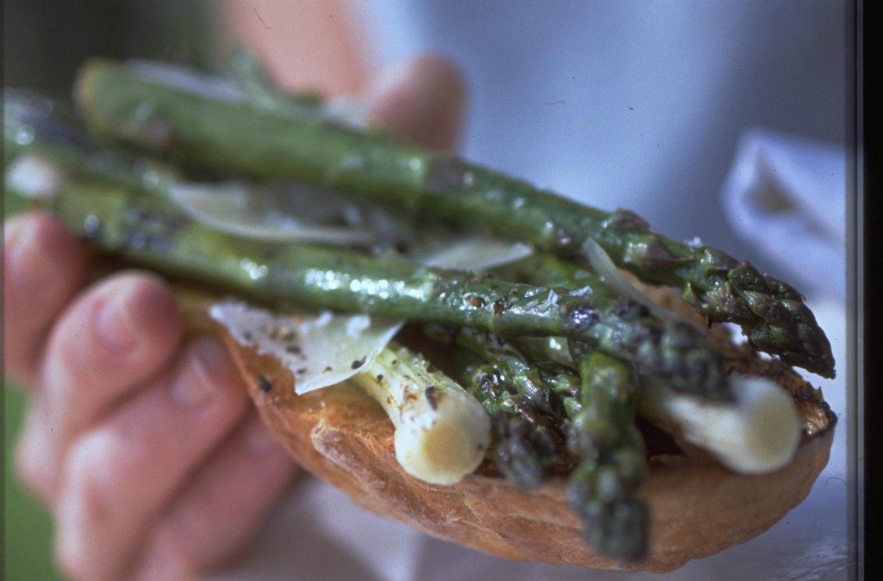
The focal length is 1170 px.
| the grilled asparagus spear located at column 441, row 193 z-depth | 22.0 cm. |
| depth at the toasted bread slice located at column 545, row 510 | 17.6 cm. |
